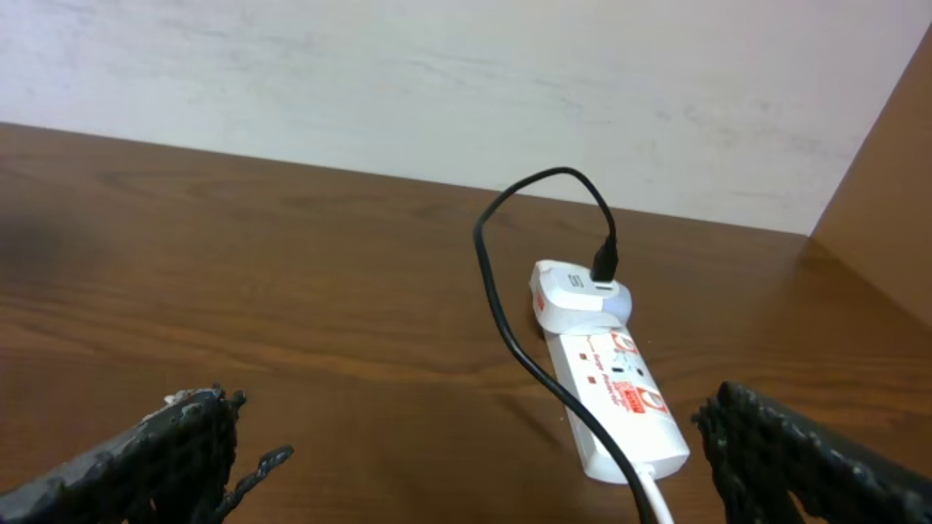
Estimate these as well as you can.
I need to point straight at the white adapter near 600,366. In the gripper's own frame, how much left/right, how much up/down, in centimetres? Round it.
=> It's 9 centimetres right and 13 centimetres down in the gripper's frame.
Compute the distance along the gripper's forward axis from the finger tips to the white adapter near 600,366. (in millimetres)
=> 196 millimetres ahead.
